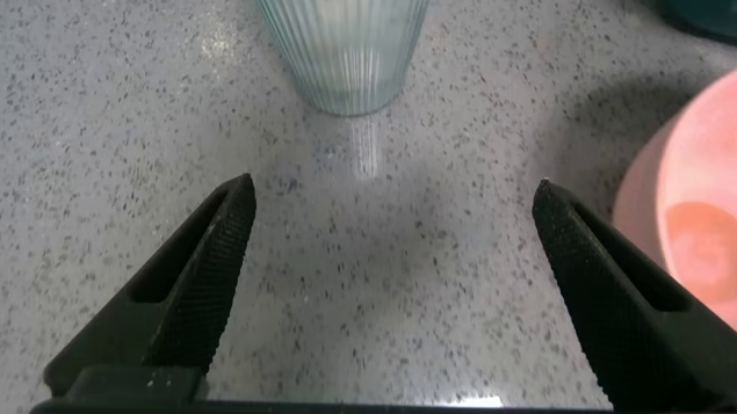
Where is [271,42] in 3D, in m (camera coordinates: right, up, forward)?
(-0.061, 0.104, 0.233)

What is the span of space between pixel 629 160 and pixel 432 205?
0.116m

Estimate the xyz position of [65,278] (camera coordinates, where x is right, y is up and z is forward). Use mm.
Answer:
(-167, -40, 201)

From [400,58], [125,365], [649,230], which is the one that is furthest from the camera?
[400,58]

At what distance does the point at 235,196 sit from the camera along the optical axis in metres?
0.105

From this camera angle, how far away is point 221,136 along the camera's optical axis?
219 millimetres

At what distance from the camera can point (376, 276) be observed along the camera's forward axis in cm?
20.2

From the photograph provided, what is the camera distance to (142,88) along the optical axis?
226 mm

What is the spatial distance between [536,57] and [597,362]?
0.196 metres

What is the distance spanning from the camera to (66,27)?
0.236m

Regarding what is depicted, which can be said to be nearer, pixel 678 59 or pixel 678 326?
pixel 678 326

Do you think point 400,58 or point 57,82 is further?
point 57,82

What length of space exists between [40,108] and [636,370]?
309 millimetres

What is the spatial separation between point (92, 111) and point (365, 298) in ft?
0.654

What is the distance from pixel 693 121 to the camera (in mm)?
150

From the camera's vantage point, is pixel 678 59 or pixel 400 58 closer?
pixel 400 58

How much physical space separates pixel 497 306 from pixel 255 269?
0.130m

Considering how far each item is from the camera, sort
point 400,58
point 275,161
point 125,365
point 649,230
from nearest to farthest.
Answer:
point 125,365 < point 649,230 < point 400,58 < point 275,161

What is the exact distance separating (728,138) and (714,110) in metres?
0.033

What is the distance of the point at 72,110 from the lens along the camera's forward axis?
22.3cm

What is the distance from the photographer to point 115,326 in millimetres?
67

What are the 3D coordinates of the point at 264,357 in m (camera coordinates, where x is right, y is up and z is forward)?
(-0.054, -0.078, 0.193)

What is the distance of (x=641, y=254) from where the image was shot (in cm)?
8.8
